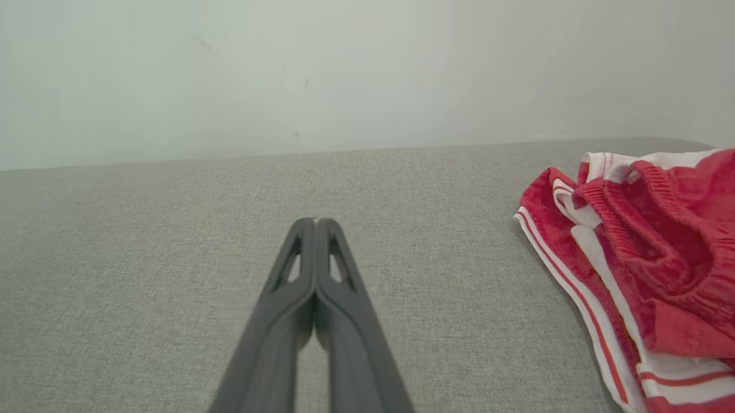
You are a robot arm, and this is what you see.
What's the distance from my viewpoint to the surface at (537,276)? 0.280 meters.
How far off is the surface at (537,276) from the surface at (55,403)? 0.302 meters.
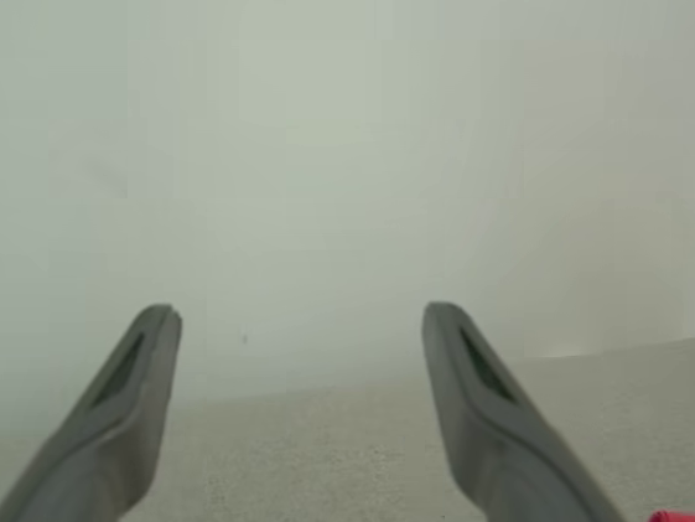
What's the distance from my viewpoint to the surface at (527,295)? 0.791 meters.
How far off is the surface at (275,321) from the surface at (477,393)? 0.568 meters.
